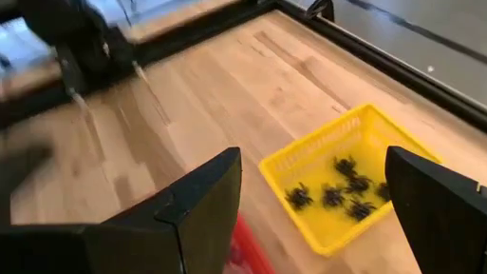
Which way is the red basket at <254, 264> from the fingertips, left or right, and how far (centimeters)?

left 4.3

How far does the TCP still need to travel forward to reach the level of the red basket at <254, 264> (centimeters)?

12.1

Say whether I should move up or down, in my camera's view, to point at the red basket at <254, 264>.

down

